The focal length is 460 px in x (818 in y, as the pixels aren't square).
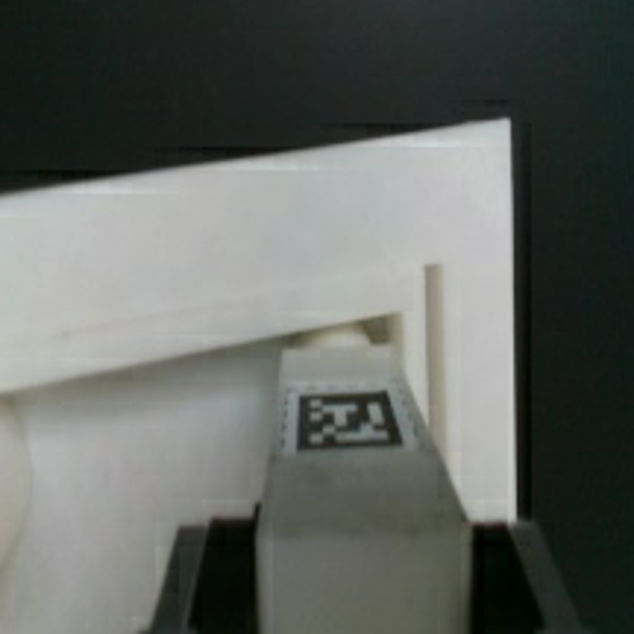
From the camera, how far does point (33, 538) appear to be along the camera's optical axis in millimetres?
151

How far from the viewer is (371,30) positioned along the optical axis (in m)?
0.14

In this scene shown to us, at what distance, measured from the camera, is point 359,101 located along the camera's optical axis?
0.477 feet

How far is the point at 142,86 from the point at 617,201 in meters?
0.16

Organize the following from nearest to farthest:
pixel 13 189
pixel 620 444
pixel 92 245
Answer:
pixel 92 245, pixel 13 189, pixel 620 444

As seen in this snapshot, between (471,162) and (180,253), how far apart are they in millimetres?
76

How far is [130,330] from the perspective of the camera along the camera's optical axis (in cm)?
11.9

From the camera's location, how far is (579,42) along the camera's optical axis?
14.8 centimetres

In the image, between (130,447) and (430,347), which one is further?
(130,447)

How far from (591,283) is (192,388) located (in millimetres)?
136

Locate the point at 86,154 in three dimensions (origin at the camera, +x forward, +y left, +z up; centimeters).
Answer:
(14.1, 7.0, 2.8)

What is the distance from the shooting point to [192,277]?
0.12 meters

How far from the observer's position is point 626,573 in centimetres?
17.2

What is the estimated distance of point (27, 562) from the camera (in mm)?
151

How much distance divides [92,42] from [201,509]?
0.09m

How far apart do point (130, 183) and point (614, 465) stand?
0.554ft

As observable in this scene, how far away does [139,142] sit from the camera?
0.14 m

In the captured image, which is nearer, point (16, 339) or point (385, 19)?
point (16, 339)

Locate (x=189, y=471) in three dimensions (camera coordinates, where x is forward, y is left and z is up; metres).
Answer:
(0.153, 0.042, -0.028)

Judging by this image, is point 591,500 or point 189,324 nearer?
point 189,324

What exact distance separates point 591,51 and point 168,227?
0.14m

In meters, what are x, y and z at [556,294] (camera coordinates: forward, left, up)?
(0.158, -0.082, 0.004)

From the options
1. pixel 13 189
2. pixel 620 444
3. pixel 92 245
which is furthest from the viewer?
pixel 620 444
